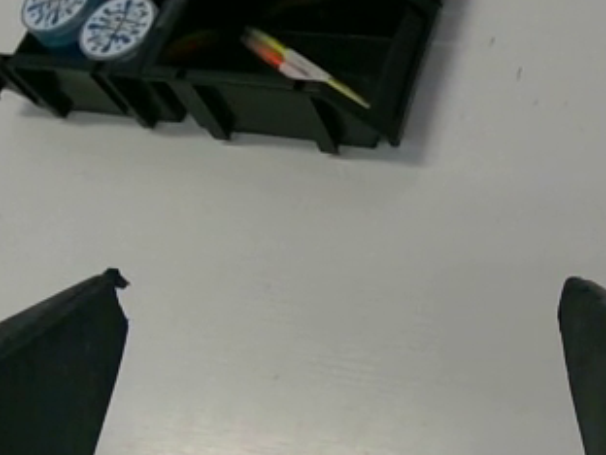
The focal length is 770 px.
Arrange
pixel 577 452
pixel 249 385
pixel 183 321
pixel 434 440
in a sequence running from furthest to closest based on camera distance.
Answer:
pixel 183 321, pixel 249 385, pixel 434 440, pixel 577 452

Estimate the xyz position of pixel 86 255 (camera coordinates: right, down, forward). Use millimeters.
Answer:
(-158, 20, 578)

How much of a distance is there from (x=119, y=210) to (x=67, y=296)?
46.2 cm

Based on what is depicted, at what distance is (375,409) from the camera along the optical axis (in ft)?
1.492

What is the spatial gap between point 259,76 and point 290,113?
3.8 cm

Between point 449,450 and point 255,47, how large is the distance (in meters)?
0.344

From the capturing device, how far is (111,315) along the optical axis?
150 mm

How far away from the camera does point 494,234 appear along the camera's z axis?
0.480 metres

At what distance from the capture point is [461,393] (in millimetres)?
442

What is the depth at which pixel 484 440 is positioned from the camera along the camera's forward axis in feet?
1.398

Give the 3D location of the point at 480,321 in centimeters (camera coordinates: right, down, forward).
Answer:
(10.8, 5.7, 45.7)

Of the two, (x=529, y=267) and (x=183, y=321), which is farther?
(x=183, y=321)

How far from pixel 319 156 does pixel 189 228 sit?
0.107m

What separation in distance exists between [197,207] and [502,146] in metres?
0.223

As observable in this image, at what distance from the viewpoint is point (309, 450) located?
0.457 meters

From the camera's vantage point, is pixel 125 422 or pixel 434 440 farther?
pixel 125 422

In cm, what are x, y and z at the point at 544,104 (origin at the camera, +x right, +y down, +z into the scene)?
(16.7, -8.5, 51.1)

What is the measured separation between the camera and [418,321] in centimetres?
47.1

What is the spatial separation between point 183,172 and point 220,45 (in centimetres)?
10.8

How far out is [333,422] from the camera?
18.09 inches

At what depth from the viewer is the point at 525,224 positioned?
0.476 metres

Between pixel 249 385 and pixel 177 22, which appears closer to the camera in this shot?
pixel 249 385

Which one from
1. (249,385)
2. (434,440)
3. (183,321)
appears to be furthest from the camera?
(183,321)
